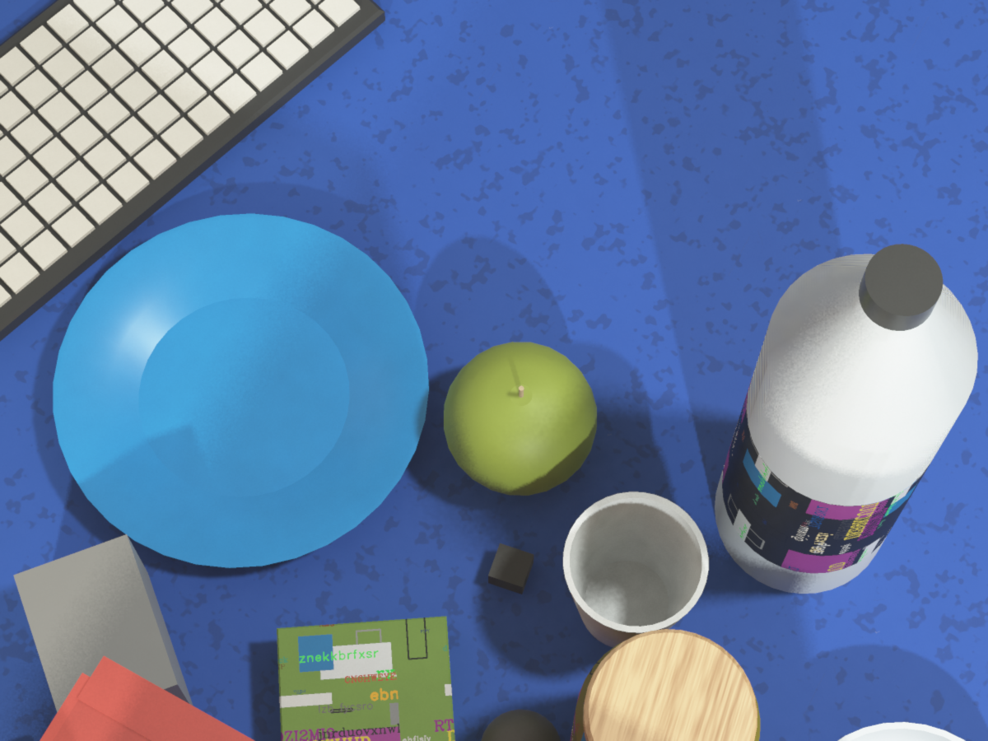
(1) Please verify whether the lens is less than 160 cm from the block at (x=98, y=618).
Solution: yep
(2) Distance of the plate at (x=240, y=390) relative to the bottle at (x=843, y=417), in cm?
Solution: approx. 37.7 cm
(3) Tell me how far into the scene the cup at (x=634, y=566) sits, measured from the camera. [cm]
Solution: approx. 115.2 cm
